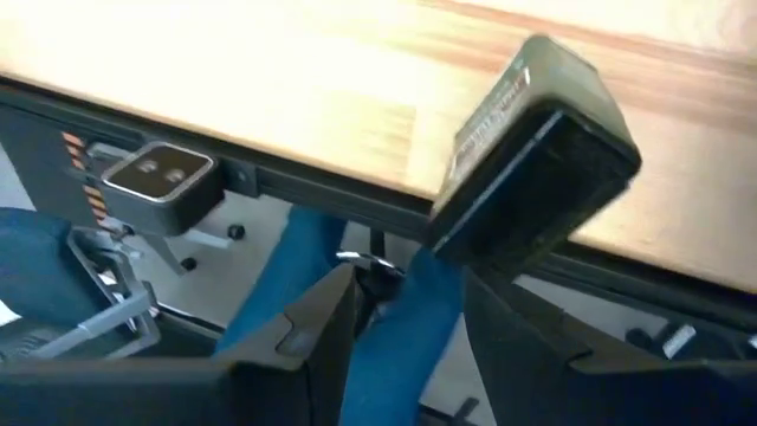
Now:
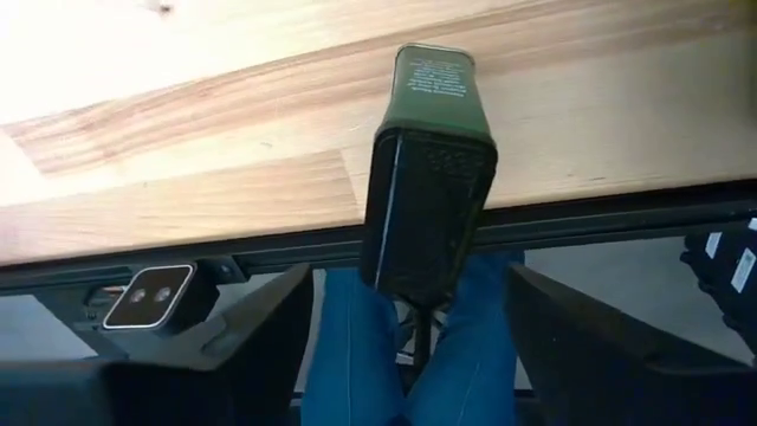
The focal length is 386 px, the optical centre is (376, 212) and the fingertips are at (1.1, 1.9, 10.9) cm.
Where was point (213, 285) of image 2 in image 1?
[221, 187]
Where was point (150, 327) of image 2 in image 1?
[153, 201]
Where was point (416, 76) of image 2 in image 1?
[565, 66]
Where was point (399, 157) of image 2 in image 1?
[546, 133]
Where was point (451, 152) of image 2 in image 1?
[601, 149]
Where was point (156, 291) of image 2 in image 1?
[168, 169]
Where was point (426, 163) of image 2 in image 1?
[568, 149]
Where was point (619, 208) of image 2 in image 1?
[644, 277]
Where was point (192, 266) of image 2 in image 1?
[212, 160]
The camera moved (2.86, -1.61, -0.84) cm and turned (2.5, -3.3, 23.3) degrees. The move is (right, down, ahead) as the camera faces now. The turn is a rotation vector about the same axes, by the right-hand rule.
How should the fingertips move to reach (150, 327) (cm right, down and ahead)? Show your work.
Match in image 1: (153, 201)
Lens distortion: small
Without the rotation = (153, 201) rotated by (-2.5, 3.3, -23.3) degrees = (197, 300)
Shift in x = 197 - 150 = 47 px
Pixels from centre = 197 - 376 = -179 px
Depth = (focal length * move right - pixels from centre * move ahead) / shift = (386 * 2.86 - (-179) * (-0.84)) / 47 = (1103.96 - 150.36) / 47 = 953.6 / 47 = 20.3 cm
Right of the camera ≈ -12.1 cm
Down from the camera ≈ 6.1 cm
From the fingertips = (right, down, depth) - fingertips = (-12.1, 6.1, 20.3) - (1.1, 1.9, 10.9) = (-13.2, 4.2, 9.4) cm
Would closing now pinch that exact spot? no
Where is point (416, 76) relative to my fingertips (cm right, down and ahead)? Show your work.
Match in image 1: (565, 66)
Lens distortion: small
Without the rotation = (565, 66) rotated by (-2.5, 3.3, -23.3) degrees = (517, 14)
Shift in x = 517 - 416 = 101 px
Pixels from centre = 517 - 376 = 141 px
Depth = (focal length * move right - pixels from centre * move ahead) / shift = (386 * 2.86 - 141 * (-0.84)) / 101 = (1103.96 - (-118.44)) / 101 = 1222.4 / 101 = 12.1 cm
Right of the camera = (x - centre x) * depth / focal length = (416 - 376) * 12.1 / 386 = 1.3 cm
Down from the camera = (y - centre y) * depth / focal length = (76 - 212) * 12.1 / 386 = -4.3 cm
From the fingertips = (right, down, depth) - fingertips = (1.3, -4.3, 12.1) - (1.1, 1.9, 10.9) = (0.2, -6.2, 1.2) cm
Would closing now pinch that exact spot? no
